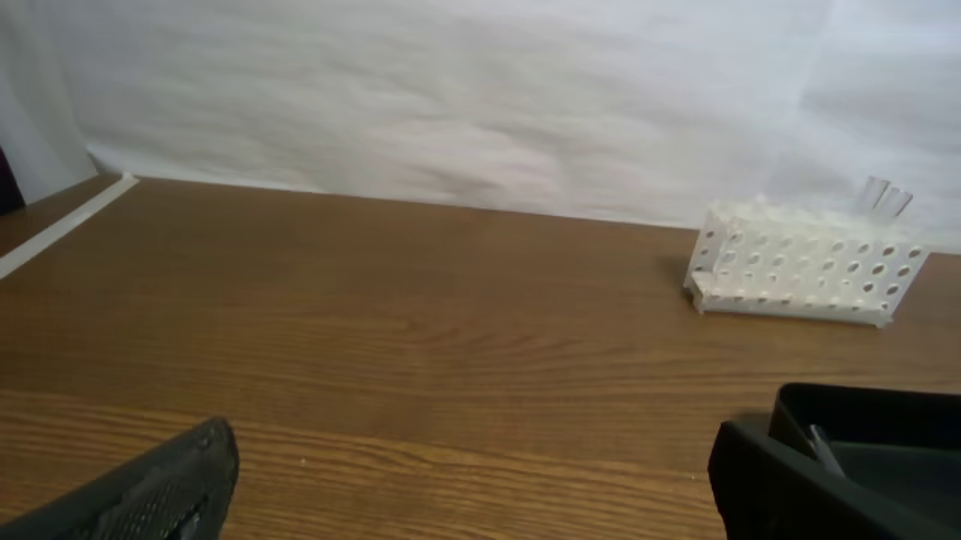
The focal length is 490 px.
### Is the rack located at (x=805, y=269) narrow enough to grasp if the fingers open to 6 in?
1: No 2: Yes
2

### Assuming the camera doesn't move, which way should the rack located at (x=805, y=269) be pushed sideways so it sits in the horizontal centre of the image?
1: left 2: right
1

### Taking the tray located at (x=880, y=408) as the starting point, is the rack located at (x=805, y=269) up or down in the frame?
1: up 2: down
1

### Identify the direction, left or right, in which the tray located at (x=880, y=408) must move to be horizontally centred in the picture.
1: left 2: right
1

